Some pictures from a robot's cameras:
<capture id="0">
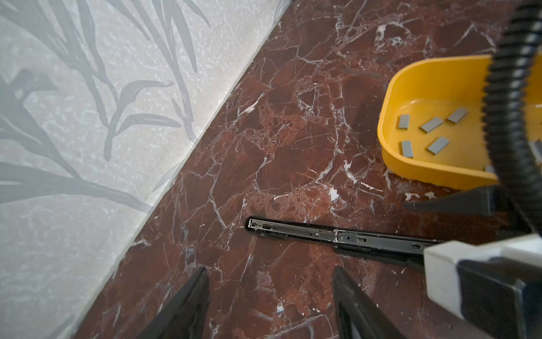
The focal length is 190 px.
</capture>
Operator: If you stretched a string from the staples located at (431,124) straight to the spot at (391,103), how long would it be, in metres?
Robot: 0.067 m.
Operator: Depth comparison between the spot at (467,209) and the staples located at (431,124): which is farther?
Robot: The staples located at (431,124).
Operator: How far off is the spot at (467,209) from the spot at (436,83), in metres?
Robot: 0.216 m.
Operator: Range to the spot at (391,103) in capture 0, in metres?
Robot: 0.288 m.
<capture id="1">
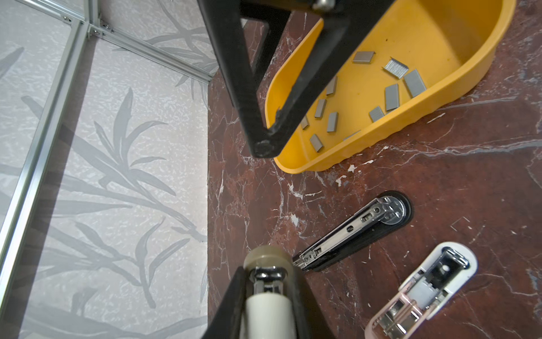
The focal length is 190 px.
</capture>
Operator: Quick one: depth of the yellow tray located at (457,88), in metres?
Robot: 0.152 m.
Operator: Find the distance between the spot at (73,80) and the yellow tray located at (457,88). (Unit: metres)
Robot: 0.783 m.
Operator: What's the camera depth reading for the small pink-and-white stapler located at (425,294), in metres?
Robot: 0.167 m.
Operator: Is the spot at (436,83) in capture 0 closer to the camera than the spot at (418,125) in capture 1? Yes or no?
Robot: No.
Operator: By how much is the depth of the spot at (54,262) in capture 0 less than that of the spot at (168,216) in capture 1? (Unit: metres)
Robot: 0.207 m.
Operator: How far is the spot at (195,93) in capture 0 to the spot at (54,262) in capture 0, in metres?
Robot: 0.442 m.
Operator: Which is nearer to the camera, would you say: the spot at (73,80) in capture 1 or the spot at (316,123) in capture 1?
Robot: The spot at (316,123) in capture 1.
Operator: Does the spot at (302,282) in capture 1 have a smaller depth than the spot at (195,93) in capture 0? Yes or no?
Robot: Yes.
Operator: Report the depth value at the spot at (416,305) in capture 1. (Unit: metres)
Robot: 0.167 m.
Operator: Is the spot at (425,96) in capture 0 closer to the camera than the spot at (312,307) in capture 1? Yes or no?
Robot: No.
